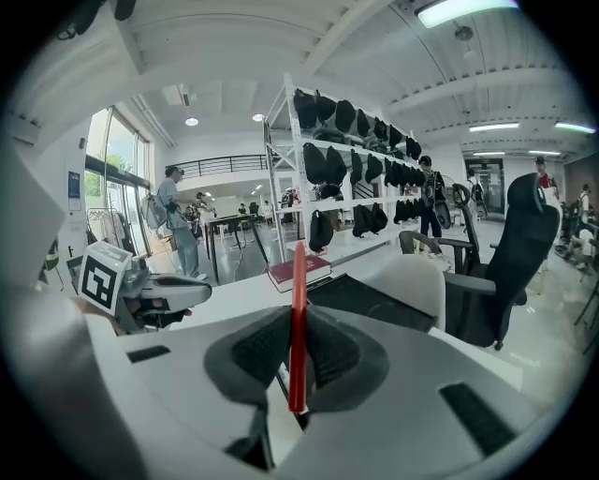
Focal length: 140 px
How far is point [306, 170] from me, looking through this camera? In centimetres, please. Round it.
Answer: Roughly 79 cm.
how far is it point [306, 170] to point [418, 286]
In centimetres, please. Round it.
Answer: Estimated: 80 cm.
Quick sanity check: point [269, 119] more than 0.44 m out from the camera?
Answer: Yep.
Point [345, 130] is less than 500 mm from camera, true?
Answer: Nope.
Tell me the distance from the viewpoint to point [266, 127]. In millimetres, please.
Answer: It's roughly 1148 mm from the lens.
